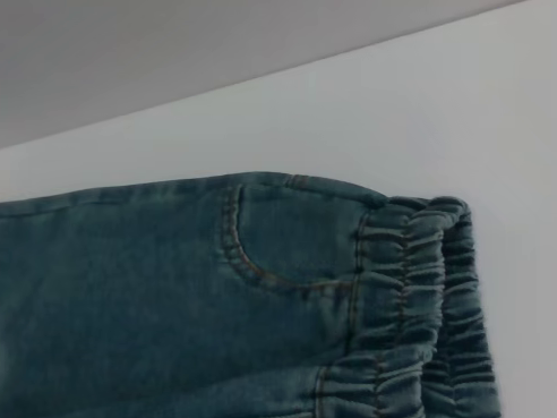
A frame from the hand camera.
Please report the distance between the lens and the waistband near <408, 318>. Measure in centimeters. 30.2 cm
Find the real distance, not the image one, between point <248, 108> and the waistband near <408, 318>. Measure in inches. 7.8 in
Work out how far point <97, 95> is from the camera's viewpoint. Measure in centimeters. 46.4 cm
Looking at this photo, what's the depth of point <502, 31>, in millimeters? 414 mm
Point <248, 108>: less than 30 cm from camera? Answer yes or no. no
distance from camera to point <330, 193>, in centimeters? 36.0 cm
